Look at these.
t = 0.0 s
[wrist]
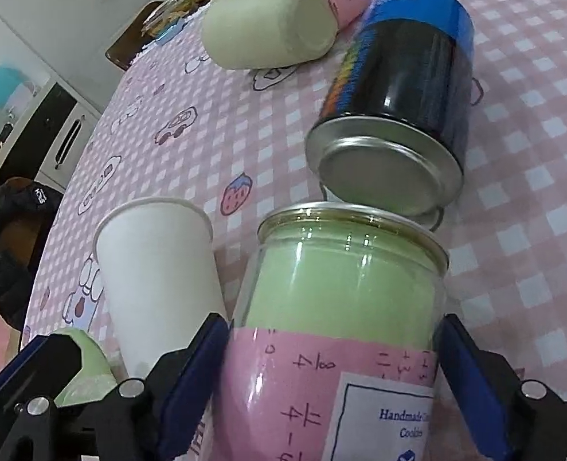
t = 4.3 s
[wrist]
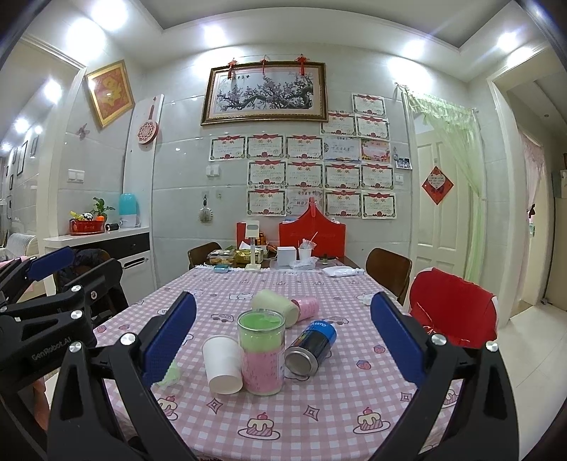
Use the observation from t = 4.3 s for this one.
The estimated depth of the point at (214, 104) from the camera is 147.8 cm.
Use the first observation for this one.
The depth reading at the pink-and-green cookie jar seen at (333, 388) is 7.9 cm.
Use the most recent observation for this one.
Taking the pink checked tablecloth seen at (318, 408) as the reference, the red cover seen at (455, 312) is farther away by 25.7 cm.
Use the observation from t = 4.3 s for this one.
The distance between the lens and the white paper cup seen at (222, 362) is 28.2 cm.
